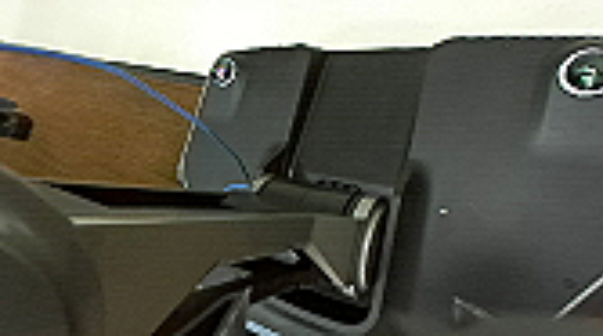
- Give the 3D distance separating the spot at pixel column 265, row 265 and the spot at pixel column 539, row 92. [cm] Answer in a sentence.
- That's roughly 37.0 cm.
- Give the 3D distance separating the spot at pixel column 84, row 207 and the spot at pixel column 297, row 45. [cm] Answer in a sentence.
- That's roughly 49.0 cm.
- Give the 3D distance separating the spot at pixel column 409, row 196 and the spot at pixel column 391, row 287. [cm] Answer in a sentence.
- That's roughly 11.3 cm.
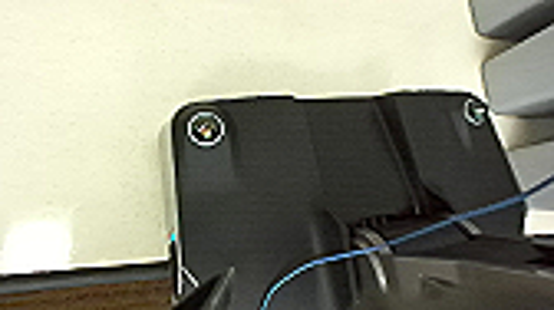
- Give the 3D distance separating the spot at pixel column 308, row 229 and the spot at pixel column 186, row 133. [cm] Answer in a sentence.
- That's roughly 23.2 cm.
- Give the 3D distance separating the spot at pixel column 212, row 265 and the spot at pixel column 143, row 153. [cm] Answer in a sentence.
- That's roughly 41.9 cm.
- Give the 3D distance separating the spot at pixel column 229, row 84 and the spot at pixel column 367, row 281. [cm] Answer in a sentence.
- That's roughly 60.3 cm.
